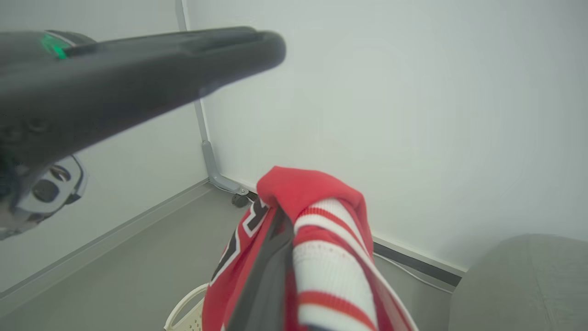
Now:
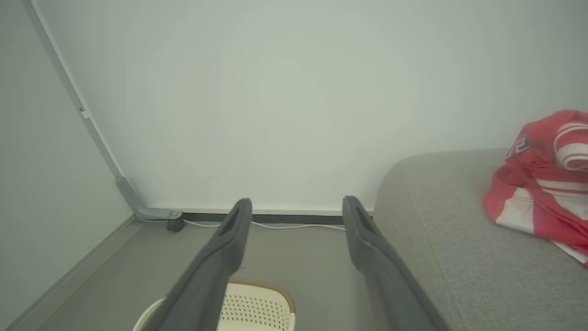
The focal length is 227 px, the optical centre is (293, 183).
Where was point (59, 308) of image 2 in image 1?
[125, 242]
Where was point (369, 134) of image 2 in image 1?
[494, 181]
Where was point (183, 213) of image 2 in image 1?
[249, 192]
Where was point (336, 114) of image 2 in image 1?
[459, 146]
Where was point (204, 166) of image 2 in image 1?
[284, 155]
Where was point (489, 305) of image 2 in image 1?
out of view
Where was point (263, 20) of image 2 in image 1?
[408, 12]
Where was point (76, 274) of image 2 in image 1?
[147, 217]
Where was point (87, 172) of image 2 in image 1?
[181, 129]
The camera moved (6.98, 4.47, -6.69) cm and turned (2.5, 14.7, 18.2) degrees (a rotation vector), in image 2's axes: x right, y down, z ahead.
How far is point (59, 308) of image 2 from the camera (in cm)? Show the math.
Match in image 1: (125, 242)
Lens distortion: too large to triangulate
Depth ≈ 67.2 cm
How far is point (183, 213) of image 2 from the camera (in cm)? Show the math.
Match in image 1: (249, 192)
Lens distortion: small
With the camera's turn undone = (249, 192) rotated by (-2.5, -14.7, -18.2) degrees = (192, 227)
Shift in y = 227 − 213 = 14 px
Pixels from centre = 227 − 183 = 44 px
Depth = (focal length × move down − pixels from centre × move ahead) ÷ shift = (227 × 4.47 − 44 × (-6.69)) ÷ 14 = (1014.69 − (-294.36)) ÷ 14 = 1309.05 ÷ 14 = 93.5 cm
